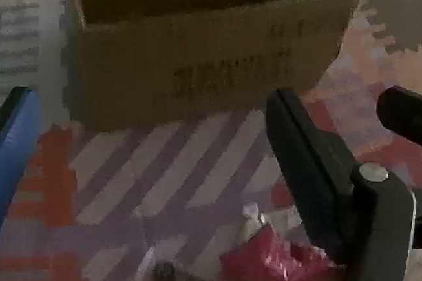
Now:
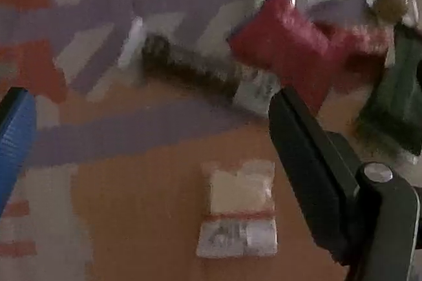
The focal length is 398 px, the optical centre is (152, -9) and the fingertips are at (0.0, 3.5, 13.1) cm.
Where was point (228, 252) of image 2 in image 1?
out of view
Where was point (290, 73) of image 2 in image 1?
out of view
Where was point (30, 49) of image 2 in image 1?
[60, 259]
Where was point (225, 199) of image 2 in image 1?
out of view
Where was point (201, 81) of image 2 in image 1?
out of view
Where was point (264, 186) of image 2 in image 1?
out of view
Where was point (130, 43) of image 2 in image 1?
[143, 266]
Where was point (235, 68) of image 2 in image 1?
out of view
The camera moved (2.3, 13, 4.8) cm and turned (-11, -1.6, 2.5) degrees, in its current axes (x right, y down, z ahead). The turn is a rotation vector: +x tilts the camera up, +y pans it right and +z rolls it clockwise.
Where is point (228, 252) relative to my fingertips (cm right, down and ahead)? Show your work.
Match in image 1: out of view, so can't triangulate
Depth by eye ≈ 17.6 cm
Right of the camera ≈ 4.1 cm
Down from the camera ≈ 13.9 cm
From the fingertips = (right, down, depth) − fingertips = (4.1, 13.9, 17.6) − (0.0, 3.5, 13.1) = (4.1, 10.4, 4.5) cm
Is that point where the fingertips would close? no
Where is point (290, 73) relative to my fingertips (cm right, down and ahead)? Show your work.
Match in image 1: out of view, so can't triangulate
Depth by eye ≈ 21.9 cm
Right of the camera ≈ 8.1 cm
Down from the camera ≈ 4.8 cm
From the fingertips = (right, down, depth) − fingertips = (8.1, 4.8, 21.9) − (0.0, 3.5, 13.1) = (8.1, 1.3, 8.8) cm
Is that point where the fingertips would close? no
